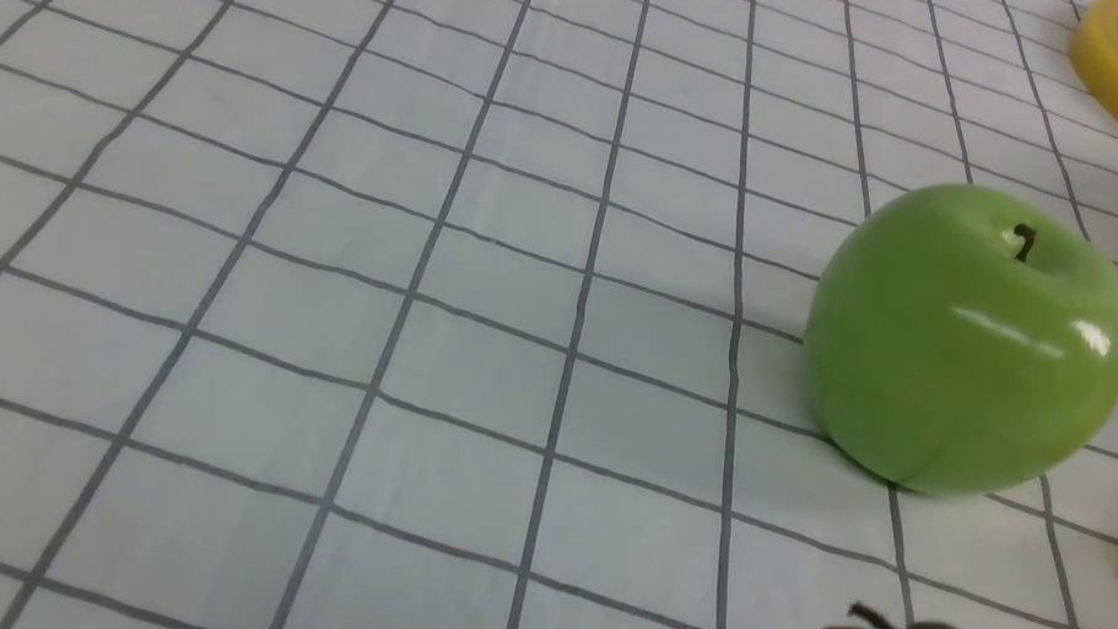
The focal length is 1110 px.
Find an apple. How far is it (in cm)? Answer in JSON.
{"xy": [970, 337], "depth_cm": 26.1}
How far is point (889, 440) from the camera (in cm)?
28.3
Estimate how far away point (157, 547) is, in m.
0.230
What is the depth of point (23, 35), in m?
0.335
